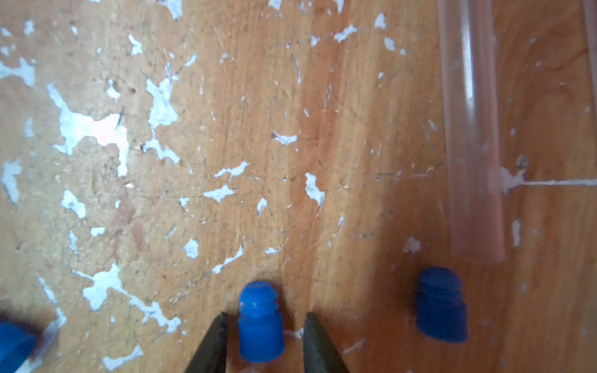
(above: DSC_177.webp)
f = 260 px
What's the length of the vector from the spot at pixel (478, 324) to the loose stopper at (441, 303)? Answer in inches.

Somewhere around 1.3in.

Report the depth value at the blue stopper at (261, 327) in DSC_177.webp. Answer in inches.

I'd estimate 3.5in.

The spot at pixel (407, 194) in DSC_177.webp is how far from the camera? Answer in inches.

I'd say 4.2in.

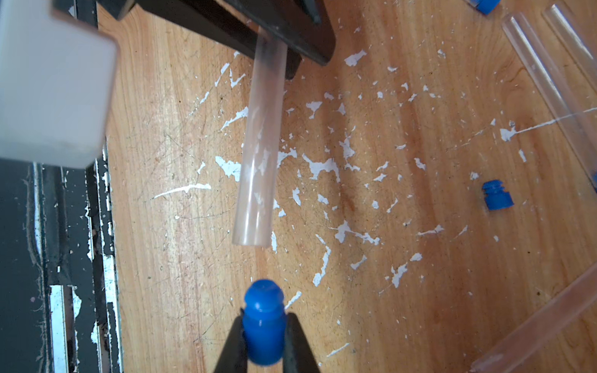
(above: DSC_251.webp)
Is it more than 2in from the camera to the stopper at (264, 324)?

yes

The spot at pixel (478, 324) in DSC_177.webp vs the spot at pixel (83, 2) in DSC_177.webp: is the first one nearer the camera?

no

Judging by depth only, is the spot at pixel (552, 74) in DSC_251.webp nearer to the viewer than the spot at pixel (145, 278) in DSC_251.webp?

no

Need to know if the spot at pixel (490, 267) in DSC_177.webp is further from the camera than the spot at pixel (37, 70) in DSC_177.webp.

yes

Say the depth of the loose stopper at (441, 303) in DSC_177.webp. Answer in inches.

The camera is 3.9in from the loose stopper at (441, 303) in DSC_177.webp.

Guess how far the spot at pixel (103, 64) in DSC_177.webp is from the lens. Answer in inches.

The camera is 3.2in from the spot at pixel (103, 64) in DSC_177.webp.

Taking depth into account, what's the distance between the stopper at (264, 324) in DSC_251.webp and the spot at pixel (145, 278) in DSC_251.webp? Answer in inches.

I get 6.9in.

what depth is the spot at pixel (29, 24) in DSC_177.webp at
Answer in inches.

3.0in, roughly.

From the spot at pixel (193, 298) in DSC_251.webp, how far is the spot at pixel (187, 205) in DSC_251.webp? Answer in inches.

Roughly 2.9in in a straight line.

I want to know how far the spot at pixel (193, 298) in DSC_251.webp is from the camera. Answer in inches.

8.2in or so.

